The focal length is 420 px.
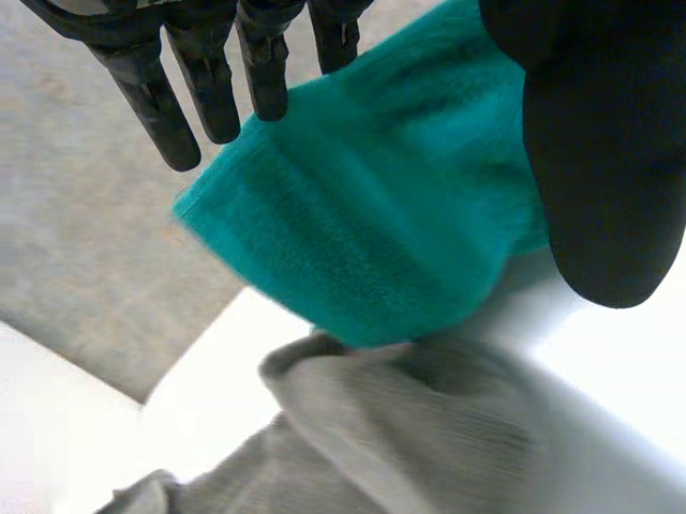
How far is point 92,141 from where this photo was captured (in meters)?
0.63

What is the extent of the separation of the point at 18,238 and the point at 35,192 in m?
0.07

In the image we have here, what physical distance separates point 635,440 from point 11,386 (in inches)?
26.17

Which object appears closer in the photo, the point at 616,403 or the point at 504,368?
the point at 616,403

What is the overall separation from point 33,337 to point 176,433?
0.32 metres

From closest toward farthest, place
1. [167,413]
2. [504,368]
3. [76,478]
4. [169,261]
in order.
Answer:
[504,368] → [76,478] → [167,413] → [169,261]

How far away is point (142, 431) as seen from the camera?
636 mm

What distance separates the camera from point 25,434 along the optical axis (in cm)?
49.4

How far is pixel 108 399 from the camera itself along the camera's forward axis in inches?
26.11

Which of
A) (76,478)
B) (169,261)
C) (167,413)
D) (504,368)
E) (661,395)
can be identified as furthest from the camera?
(169,261)

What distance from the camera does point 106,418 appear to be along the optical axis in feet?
2.04

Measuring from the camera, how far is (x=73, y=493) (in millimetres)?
473

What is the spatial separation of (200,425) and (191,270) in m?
0.30

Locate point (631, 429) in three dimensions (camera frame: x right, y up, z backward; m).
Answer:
(0.129, -0.076, -0.187)

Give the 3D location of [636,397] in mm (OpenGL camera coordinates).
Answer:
(135, -64, -193)

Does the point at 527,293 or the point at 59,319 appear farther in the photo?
the point at 59,319

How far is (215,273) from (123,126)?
10.67 inches

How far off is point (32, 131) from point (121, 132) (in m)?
0.12

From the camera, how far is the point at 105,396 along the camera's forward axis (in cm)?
66.2

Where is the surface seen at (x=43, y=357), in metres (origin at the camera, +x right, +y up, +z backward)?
(-0.454, -0.146, -0.630)

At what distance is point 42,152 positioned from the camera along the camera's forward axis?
0.61 metres

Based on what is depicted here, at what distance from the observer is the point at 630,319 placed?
0.713 feet

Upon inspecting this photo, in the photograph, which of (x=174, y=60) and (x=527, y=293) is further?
(x=174, y=60)
